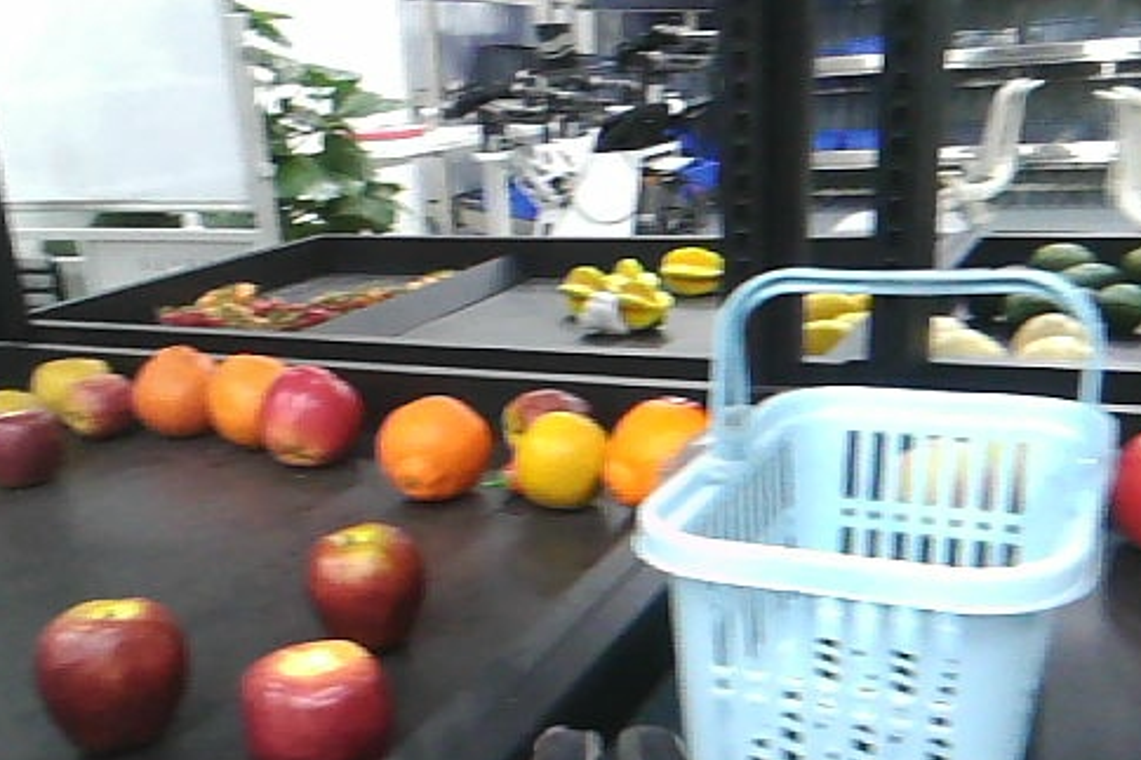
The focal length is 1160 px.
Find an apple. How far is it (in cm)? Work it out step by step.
Location: (111, 655)
Endpoints: (103, 601), (124, 750)
Size in pixels = √((124 − 103)² + (750 − 601)²) = 150 px
Physical size ≈ 8.3 cm
Distance = focal length × physical size / size in pixels = 1160 × 8.3 / 150 = 64.2 cm
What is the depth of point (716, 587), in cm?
51.5
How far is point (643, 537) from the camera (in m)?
0.526
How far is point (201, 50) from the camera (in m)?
1.987
